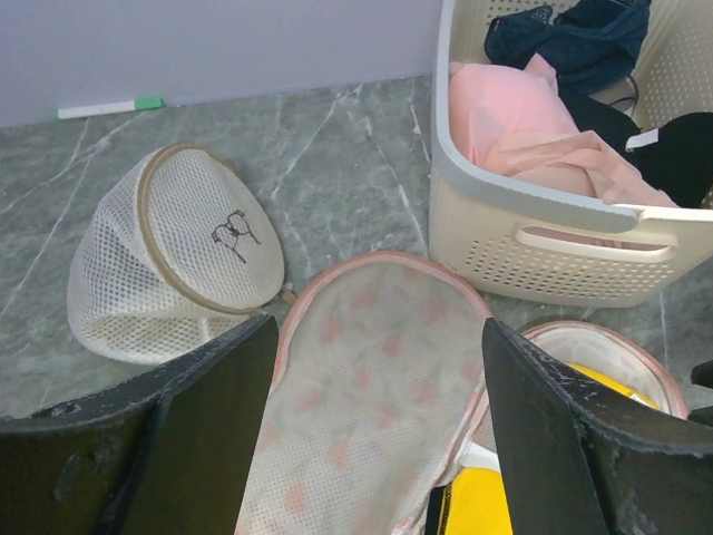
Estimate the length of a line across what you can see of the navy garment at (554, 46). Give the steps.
Physical size ≈ 16.2 cm
Edge pixels: (485, 46), (640, 46)
Size in pixels = 640 - 485 = 155 px
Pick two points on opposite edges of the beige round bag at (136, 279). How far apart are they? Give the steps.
Physical size ≈ 19.0 cm
Edge pixels: (71, 327), (252, 196)
Size in pixels = √((252 - 71)² + (327 - 196)²) = 223 px
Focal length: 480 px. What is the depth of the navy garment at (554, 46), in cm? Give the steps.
Distance from the camera = focal length · physical size / size in pixels = 480 · 16.2 / 155 = 50.2 cm
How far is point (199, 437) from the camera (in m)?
0.092
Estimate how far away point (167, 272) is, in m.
0.363
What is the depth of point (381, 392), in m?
0.441
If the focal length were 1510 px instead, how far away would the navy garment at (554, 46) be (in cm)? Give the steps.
Distance from the camera = focal length · physical size / size in pixels = 1510 · 16.2 / 155 = 157.8 cm
